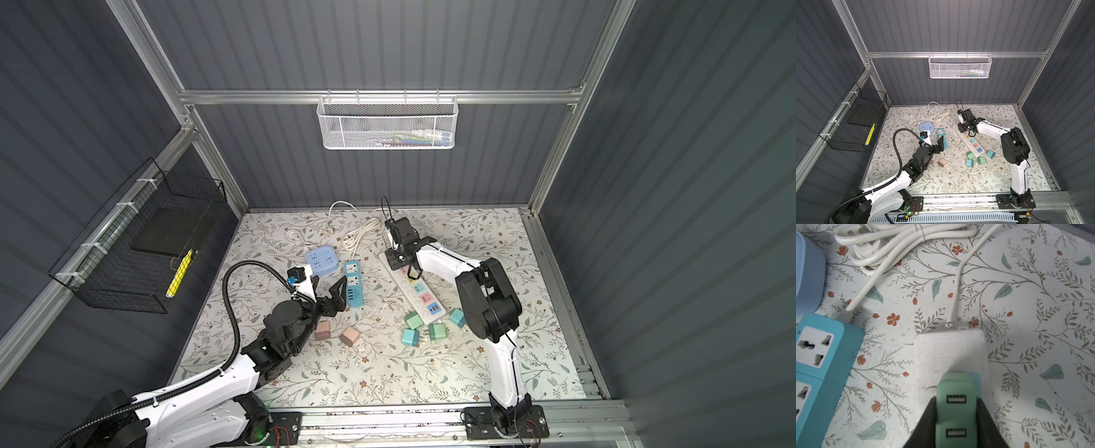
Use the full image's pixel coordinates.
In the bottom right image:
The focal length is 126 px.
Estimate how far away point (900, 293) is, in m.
0.17
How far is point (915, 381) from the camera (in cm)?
12.5
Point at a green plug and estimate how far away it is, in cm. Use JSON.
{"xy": [956, 410], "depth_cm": 7.8}
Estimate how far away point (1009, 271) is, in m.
0.18
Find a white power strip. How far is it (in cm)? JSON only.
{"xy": [951, 350], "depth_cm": 13.0}
